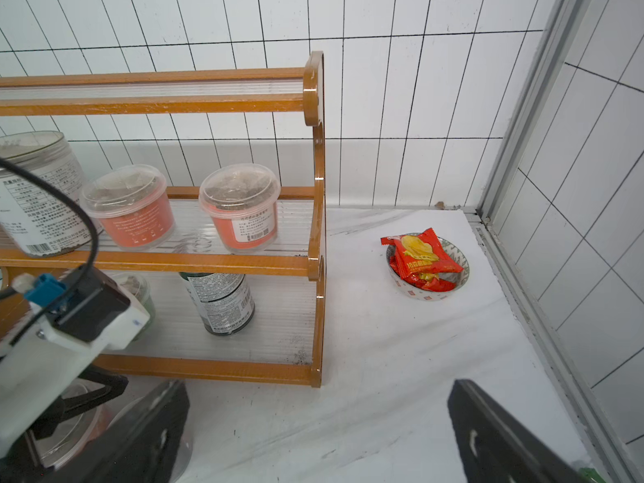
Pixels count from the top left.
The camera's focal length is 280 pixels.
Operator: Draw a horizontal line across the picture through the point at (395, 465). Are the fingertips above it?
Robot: yes
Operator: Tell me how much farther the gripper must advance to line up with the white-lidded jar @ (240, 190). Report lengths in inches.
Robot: around 7.7 inches
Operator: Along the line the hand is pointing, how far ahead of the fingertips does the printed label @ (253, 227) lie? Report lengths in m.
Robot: around 0.183 meters
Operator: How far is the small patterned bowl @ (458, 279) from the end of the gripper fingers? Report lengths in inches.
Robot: around 14.3 inches
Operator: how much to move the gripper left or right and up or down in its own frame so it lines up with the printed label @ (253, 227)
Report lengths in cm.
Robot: 6.6 centimeters left, 2.5 centimeters down
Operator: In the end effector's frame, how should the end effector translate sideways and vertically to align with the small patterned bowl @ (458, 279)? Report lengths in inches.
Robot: 7.9 inches right, 5.5 inches down
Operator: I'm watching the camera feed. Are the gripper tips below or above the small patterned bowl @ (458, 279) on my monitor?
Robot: below
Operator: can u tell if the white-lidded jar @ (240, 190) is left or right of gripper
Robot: left
